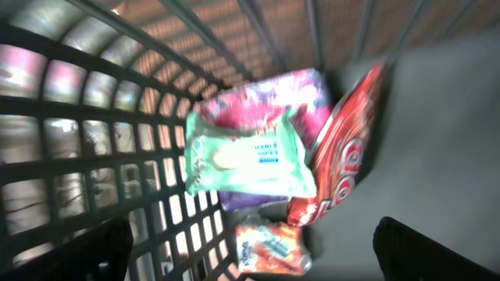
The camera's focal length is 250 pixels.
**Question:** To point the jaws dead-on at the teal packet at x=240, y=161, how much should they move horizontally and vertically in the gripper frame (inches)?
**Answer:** It's 0.4 inches left and 1.5 inches down.

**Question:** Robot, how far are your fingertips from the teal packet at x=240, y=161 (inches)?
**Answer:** 4.9 inches away.

